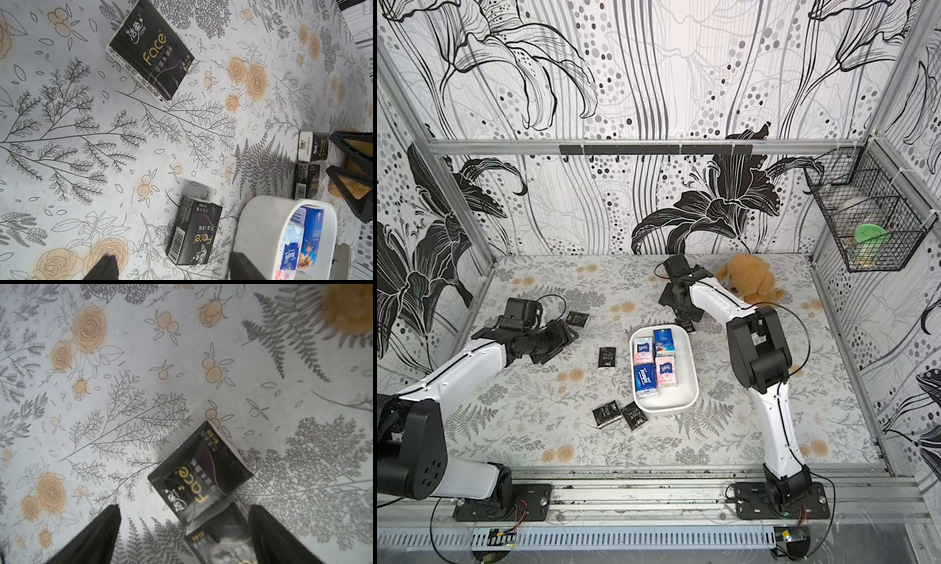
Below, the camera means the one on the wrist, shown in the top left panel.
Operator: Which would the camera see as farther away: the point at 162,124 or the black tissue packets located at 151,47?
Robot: It's the point at 162,124.
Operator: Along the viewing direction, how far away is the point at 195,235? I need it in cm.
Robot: Looks like 19.2 cm.
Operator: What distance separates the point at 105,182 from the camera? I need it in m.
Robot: It's roughly 0.160 m from the lens.
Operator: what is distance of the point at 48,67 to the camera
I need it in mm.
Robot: Depth: 133 mm.
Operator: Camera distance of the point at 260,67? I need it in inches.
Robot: Its depth is about 11.0 in.
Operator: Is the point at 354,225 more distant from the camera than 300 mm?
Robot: Yep.
